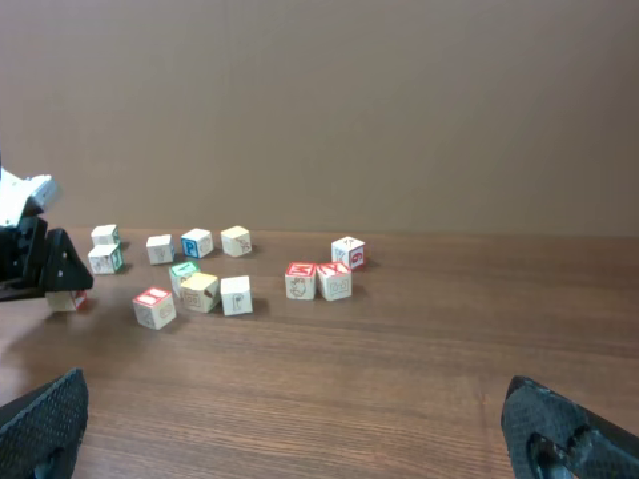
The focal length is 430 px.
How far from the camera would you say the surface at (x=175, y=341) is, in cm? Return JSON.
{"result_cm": 41.7}
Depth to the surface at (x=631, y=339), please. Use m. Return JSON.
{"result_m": 0.395}
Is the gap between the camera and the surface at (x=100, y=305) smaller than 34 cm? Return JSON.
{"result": false}
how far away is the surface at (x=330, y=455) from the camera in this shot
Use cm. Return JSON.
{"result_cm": 29.7}
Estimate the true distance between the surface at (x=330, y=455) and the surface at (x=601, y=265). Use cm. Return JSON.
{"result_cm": 40.6}
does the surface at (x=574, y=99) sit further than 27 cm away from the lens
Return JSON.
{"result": true}
